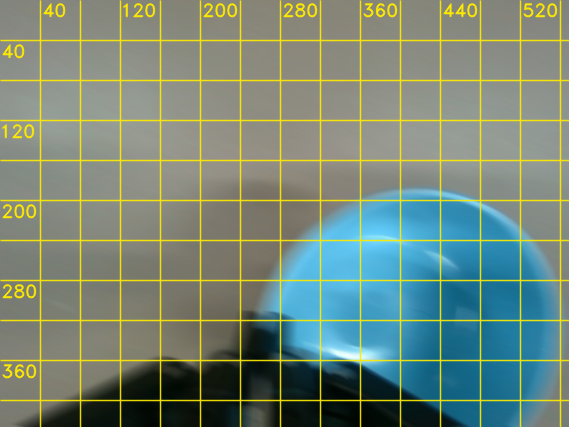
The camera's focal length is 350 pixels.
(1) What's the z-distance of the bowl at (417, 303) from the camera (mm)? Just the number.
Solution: 188
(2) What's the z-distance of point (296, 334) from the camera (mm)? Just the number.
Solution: 183
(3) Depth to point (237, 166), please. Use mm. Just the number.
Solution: 253
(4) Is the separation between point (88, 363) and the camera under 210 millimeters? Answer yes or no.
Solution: No.
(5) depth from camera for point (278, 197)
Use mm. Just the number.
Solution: 259
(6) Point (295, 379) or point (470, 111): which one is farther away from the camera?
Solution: point (470, 111)
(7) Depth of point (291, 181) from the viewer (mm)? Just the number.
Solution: 258
